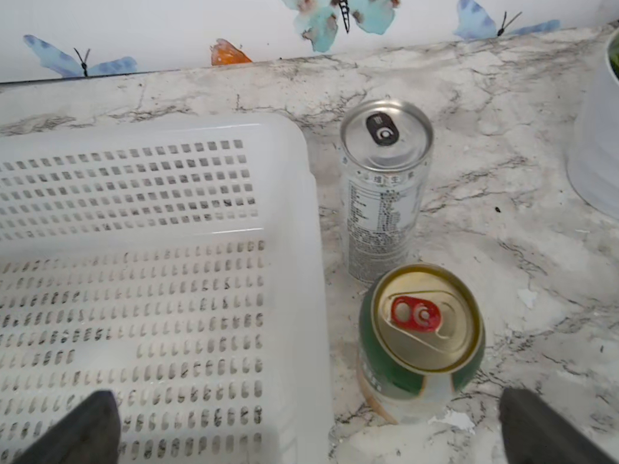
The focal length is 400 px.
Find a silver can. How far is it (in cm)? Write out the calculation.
Pixel: (385, 145)
Opposite edges: (341, 186), (422, 195)
Size in the image = sqrt((422 - 341)**2 + (195 - 186)**2) = 81 px
True size ~ 4.8 cm
Depth = focal length * true size / size in the image = 400 * 4.8 / 81 = 23.7 cm
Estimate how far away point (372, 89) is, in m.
0.46
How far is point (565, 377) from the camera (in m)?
0.28
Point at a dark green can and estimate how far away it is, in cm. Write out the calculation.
Pixel: (420, 317)
Opposite edges: (360, 341), (484, 345)
Size in the image = sqrt((484 - 360)**2 + (345 - 341)**2) = 124 px
True size ~ 5.9 cm
Depth = focal length * true size / size in the image = 400 * 5.9 / 124 = 19.0 cm
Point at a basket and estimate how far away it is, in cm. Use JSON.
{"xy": [16, 273], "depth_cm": 36.1}
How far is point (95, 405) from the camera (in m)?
0.09
